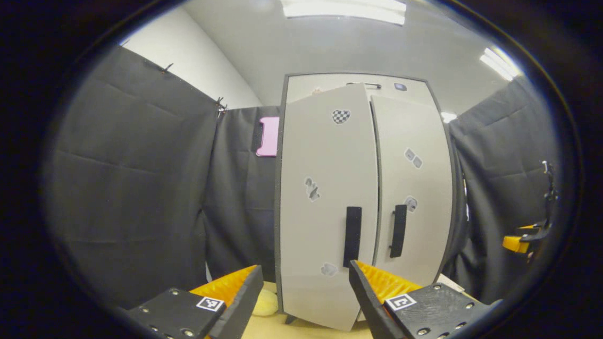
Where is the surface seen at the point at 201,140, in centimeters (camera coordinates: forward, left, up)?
(104.8, 70.6, 24.5)

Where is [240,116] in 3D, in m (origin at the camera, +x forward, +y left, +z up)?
(1.229, 0.478, 0.481)

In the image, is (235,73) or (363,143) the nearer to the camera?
(363,143)

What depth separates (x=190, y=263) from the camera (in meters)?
0.725

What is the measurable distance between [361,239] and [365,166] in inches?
7.61

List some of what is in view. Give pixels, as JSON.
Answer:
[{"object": "cabinet", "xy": [327, 89]}]

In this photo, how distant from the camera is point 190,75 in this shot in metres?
1.096

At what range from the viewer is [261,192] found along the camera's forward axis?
1.041 metres

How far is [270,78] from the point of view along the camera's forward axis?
7.323ft

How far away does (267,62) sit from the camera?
1.861 meters

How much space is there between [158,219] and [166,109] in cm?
73.7

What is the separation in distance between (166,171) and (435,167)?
3.969 ft

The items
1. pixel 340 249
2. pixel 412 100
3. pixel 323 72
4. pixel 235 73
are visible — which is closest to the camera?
pixel 340 249

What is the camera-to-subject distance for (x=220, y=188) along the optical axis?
1.040 metres

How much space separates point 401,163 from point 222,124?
127.6 cm

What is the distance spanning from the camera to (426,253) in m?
0.310

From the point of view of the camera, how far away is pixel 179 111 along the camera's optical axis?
0.852 metres

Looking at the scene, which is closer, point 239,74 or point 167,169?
point 167,169
